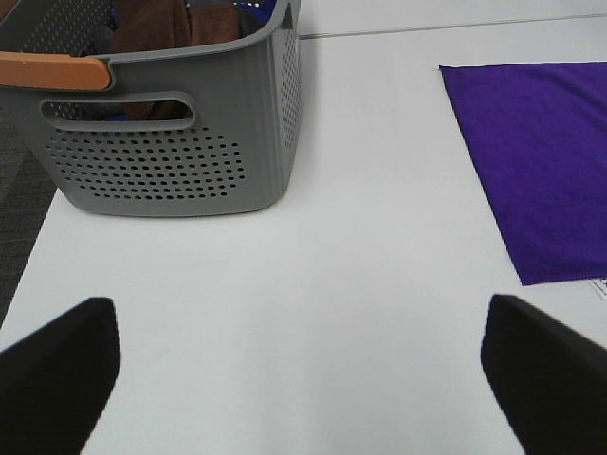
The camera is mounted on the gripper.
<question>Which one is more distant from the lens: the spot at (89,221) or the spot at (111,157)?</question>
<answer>The spot at (89,221)</answer>
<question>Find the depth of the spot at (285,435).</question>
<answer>33.7 cm</answer>
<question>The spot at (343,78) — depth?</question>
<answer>62.0 cm</answer>
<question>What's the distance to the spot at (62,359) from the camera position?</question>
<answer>9.4 cm</answer>
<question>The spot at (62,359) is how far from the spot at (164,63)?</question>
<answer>27.2 cm</answer>
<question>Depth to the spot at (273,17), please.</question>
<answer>34.5 cm</answer>
